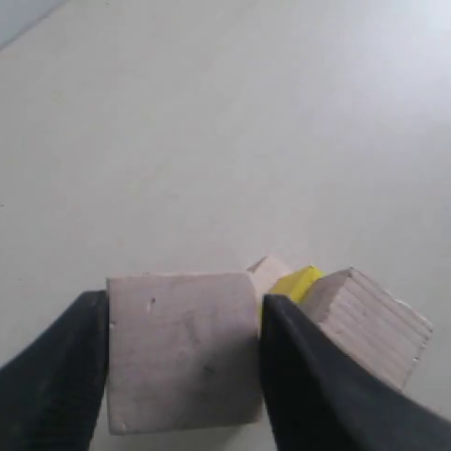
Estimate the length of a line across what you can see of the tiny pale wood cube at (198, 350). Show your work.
True size ≈ 3.6 cm
Endpoints: (109, 356), (256, 347)
Size in the image = √((256 - 109)² + (356 - 347)²) = 147 px
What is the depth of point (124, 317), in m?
0.113
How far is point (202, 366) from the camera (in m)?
0.082
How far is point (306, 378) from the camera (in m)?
0.083
